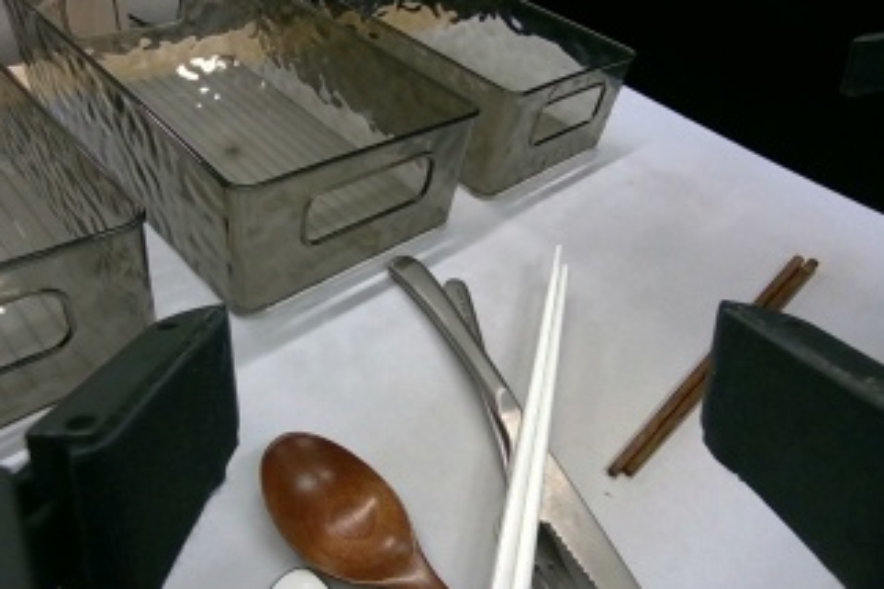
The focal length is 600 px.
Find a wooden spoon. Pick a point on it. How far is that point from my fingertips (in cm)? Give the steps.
Where the fingertips would meet: pixel (474, 332), depth ≈ 11.4 cm
Wooden spoon: pixel (331, 505), depth ≈ 21.2 cm
Forward = object depth - fingertip depth = 21.2 - 11.4 = 9.8 cm
Right of the fingertips ≈ -4.2 cm
Down from the fingertips ≈ 6.8 cm
Total distance = √(forward² + right² + down²) = √(9.8² + (-4.2)² + 6.8²) = 12.6 cm
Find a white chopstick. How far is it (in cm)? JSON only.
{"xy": [524, 494], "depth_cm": 23.3}
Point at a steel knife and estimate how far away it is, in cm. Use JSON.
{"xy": [576, 529], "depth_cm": 22.4}
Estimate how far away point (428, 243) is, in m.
0.355
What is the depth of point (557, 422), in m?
0.277
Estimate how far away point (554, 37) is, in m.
0.476
